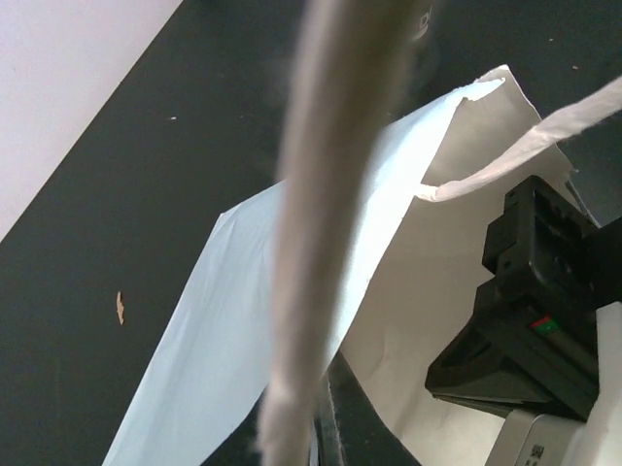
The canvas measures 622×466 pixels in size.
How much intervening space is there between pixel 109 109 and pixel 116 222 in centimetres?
23.5

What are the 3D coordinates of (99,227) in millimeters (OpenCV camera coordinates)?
(-275, -10, 489)

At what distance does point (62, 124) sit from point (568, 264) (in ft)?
2.253

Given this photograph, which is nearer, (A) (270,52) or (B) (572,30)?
(B) (572,30)

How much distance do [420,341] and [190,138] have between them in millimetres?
403

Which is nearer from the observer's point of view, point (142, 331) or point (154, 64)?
point (142, 331)

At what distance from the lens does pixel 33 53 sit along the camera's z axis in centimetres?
52.9

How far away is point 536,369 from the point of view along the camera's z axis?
0.125 meters

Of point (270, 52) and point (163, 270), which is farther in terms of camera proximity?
point (270, 52)

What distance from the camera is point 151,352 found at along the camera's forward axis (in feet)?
1.280

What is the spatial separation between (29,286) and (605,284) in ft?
1.875

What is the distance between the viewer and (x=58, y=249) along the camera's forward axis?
0.489 m

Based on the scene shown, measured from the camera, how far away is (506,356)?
13.5 cm

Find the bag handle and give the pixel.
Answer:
(321,194)

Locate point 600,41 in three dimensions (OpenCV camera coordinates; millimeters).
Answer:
(333, -224, 435)

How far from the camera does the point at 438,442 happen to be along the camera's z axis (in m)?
0.276

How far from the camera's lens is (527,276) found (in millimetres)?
111

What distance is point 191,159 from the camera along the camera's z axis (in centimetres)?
50.6
